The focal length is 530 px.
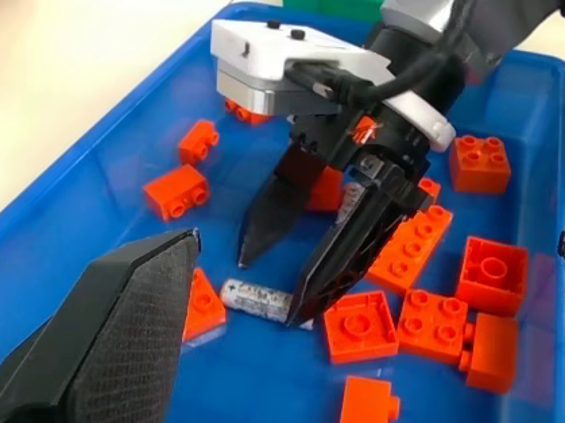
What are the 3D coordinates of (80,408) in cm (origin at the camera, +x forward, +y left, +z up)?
(6.1, 2.3, -2.2)

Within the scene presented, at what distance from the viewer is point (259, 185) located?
31.7 centimetres

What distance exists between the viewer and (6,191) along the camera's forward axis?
0.325 m

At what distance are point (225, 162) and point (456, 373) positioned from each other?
18.3 cm

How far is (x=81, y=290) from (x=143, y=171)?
23.1cm

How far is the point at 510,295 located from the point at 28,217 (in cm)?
20.9

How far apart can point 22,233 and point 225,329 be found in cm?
9.6

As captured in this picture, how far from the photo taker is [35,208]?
232mm

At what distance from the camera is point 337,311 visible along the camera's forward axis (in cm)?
24.2

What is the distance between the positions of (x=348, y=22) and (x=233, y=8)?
79 mm

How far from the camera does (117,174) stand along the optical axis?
0.279 meters

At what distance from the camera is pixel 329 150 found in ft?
0.726

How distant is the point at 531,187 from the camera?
0.915ft

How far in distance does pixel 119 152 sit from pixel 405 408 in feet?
0.603

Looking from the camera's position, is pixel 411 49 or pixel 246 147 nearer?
pixel 411 49

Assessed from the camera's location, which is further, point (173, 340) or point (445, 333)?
point (445, 333)

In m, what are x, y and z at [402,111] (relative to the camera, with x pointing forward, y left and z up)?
(0.207, -0.047, 0.040)

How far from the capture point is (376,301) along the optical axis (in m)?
0.245

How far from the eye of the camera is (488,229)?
0.283 metres

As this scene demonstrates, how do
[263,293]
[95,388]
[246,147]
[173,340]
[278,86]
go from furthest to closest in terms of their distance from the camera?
[246,147] > [263,293] > [278,86] > [173,340] > [95,388]

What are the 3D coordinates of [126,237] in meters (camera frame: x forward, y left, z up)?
(0.289, 0.083, -0.014)

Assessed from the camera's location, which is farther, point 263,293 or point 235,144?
point 235,144

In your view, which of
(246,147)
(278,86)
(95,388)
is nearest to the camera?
(95,388)
